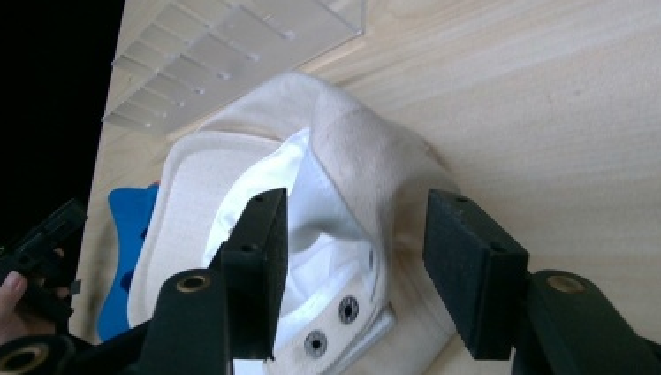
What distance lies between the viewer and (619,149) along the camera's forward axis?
140 millimetres

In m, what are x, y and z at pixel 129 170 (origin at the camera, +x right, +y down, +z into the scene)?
(-0.267, -0.022, 0.506)

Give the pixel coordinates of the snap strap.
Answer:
(331, 326)

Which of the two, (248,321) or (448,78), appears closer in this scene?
(248,321)

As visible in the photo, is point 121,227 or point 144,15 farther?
point 144,15

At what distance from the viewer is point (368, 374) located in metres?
0.16

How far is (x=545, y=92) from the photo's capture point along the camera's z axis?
0.16 m

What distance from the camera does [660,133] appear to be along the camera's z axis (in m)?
0.13

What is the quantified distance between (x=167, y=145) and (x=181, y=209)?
16.1 cm

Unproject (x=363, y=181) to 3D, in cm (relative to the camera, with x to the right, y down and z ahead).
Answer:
(1.1, -0.2, 12.6)

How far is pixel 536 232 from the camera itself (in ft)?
0.50

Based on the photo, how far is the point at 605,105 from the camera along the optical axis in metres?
0.15

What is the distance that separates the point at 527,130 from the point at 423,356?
0.11 m

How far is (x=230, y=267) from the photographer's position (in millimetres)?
71

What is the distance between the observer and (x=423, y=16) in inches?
8.43

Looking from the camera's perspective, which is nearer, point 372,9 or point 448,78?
point 448,78

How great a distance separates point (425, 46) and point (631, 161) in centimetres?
11.3
